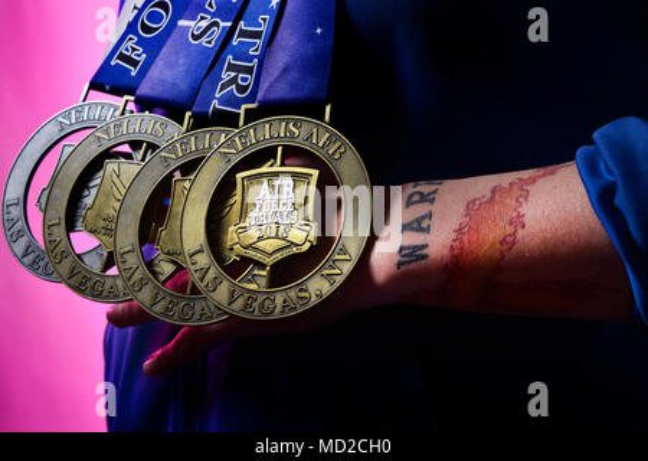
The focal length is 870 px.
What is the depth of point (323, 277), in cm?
31.9
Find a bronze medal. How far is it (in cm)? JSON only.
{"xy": [164, 232], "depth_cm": 35.0}
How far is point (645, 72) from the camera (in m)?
0.33
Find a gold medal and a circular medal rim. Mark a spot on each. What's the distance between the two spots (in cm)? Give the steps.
Gold medal: pixel (275, 218), depth: about 32.9 cm
Circular medal rim: pixel (221, 177), depth: about 34.0 cm
Gap in the image plane: about 2.7 cm
Depth gap = 34.0 - 32.9 = 1.1 cm
Total distance = sqrt(gap in the image plane^2 + depth gap^2) = sqrt(2.7^2 + 1.1^2) = 2.9 cm
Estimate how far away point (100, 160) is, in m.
0.38
